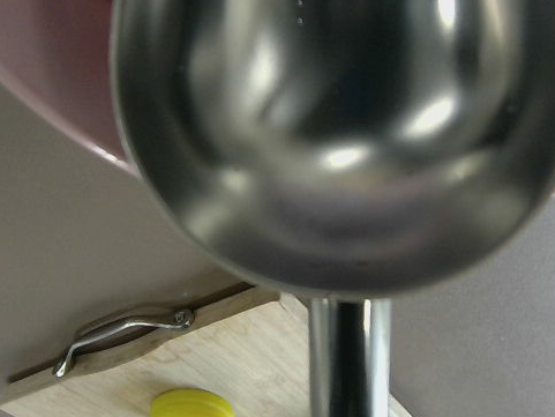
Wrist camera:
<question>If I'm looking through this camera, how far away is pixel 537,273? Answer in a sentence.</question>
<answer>The camera is 307 mm from pixel 537,273.</answer>
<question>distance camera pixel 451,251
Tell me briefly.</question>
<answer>About 108 mm.</answer>
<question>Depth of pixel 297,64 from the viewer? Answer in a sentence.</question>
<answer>Pixel 297,64 sits about 101 mm away.</answer>
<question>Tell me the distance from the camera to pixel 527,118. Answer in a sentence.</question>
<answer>Pixel 527,118 sits about 108 mm away.</answer>
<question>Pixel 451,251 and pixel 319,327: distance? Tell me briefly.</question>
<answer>approx 31 mm</answer>
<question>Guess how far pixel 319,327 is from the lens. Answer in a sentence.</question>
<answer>I'd say 110 mm.</answer>
